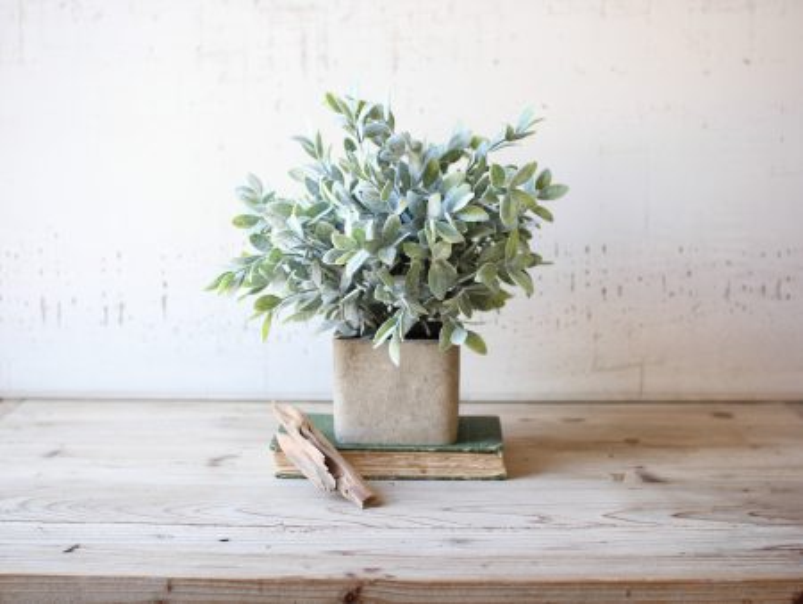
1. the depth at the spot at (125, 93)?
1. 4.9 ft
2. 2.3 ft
1
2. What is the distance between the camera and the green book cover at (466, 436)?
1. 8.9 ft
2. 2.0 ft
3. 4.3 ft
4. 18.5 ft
3
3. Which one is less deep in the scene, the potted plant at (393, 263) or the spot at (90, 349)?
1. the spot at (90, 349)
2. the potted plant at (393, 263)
2
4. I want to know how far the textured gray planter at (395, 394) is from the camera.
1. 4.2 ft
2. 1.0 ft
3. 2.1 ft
1
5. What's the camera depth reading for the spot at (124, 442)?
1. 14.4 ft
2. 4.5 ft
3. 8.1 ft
2
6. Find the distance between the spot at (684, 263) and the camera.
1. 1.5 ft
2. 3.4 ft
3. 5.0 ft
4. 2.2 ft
3
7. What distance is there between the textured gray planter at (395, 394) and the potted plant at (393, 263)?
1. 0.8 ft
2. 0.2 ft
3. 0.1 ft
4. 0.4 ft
4
